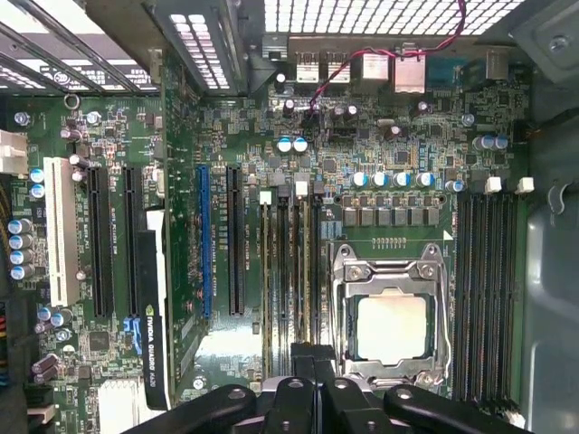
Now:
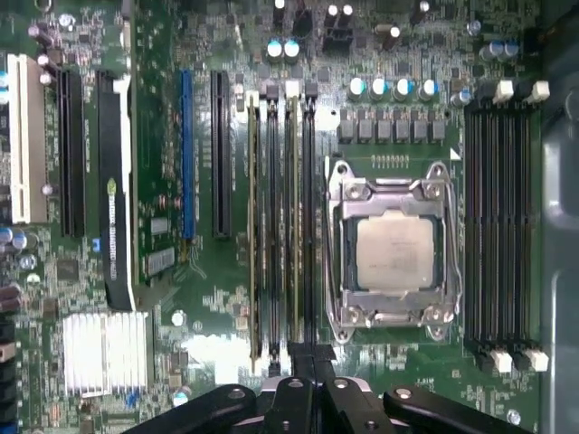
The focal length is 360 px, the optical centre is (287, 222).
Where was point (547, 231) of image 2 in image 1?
[529, 304]
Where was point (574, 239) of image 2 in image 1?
[551, 317]
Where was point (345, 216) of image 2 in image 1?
[347, 295]
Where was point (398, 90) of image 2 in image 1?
[397, 182]
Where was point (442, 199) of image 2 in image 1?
[435, 278]
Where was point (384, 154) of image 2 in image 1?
[384, 236]
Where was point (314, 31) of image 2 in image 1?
[321, 125]
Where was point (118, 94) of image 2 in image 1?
[153, 232]
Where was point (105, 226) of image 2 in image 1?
[144, 343]
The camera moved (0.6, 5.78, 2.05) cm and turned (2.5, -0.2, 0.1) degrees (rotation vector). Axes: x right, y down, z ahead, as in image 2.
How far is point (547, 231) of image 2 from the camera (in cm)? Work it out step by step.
In image 1: (529, 304)
Lens distortion: small
Without the rotation = (529, 304) rotated by (-2.5, 0.2, -0.1) degrees = (534, 320)
Shift in y = 320 - 231 = 89 px
Pixels from centre = 320 - 222 = 98 px
Depth = (focal length * move down - pixels from centre * move ahead) / shift = (360 * 5.78 - 98 * 2.05) / 89 = (2080.8 - 200.9) / 89 = 1879.9 / 89 = 21.1 cm
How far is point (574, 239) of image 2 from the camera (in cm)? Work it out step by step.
In image 1: (551, 317)
Lens distortion: small
Without the rotation = (551, 317) rotated by (-2.5, 0.2, -0.1) degrees = (556, 334)
Shift in y = 334 - 239 = 95 px
Pixels from centre = 334 - 222 = 112 px
Depth = (focal length * move down - pixels from centre * move ahead) / shift = (360 * 5.78 - 112 * 2.05) / 95 = (2080.8 - 229.6) / 95 = 1851.2 / 95 = 19.5 cm
